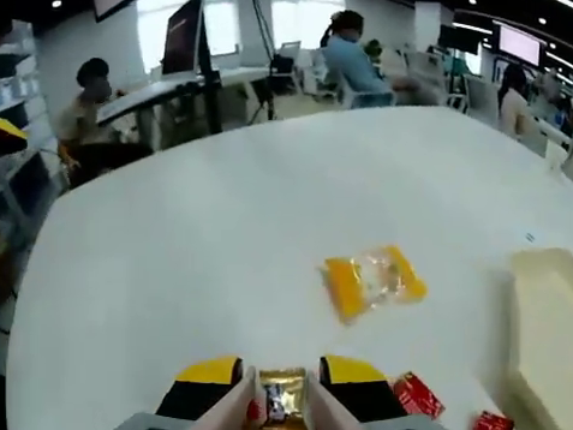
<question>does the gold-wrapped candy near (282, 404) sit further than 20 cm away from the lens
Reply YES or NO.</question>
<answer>NO</answer>
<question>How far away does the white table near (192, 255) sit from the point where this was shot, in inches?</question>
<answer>8 in</answer>
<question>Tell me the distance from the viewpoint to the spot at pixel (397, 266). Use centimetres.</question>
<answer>18 cm</answer>
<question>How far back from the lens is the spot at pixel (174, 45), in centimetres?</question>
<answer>57 cm</answer>
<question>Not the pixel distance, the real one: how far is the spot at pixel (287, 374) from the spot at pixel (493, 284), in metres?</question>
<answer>0.19 m</answer>
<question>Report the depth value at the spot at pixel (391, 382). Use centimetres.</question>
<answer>12 cm</answer>
